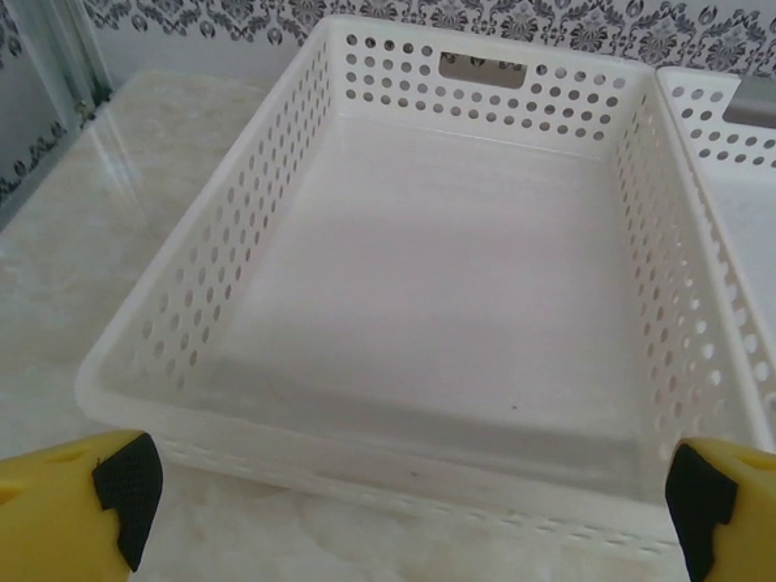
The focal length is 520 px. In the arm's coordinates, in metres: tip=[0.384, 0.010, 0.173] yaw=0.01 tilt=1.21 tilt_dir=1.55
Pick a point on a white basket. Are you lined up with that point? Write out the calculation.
White basket: pixel (474, 330)
Going straight down, the gripper lands: below the image
Offset right in the image ≈ 0.052 m
Offset up in the image ≈ 0.145 m
Image right, in the arm's axes = (cos(yaw), sin(yaw)) = (cos(0.01), sin(0.01)) = (1.000, 0.010)
Image up, in the arm's axes = (-sin(yaw), cos(yaw)) = (-0.010, 1.000)
Move = offset right * image right + offset up * image up = 0.052 * (1.000, 0.010) + 0.145 * (-0.010, 1.000) = (0.051, 0.146) m
Goal = tip + move = (0.384, 0.010) + (0.051, 0.146) = (0.435, 0.156) m
Distance to move = sqrt(0.051^2 + 0.146^2) = 0.155 m
Lined up (within 0.02 m)? 0.155 >= 0.02, so no
